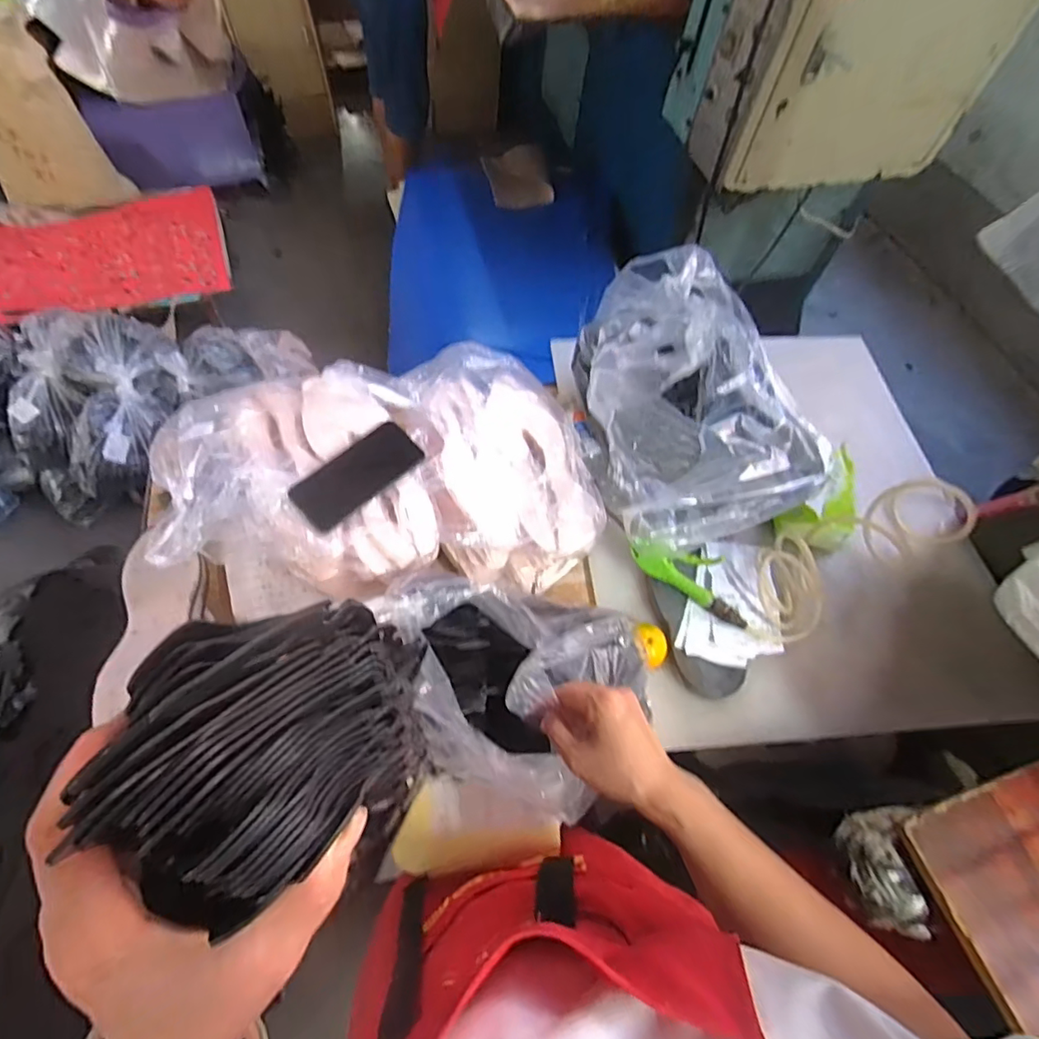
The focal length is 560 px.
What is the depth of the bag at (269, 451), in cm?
73.1
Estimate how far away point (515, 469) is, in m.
0.718
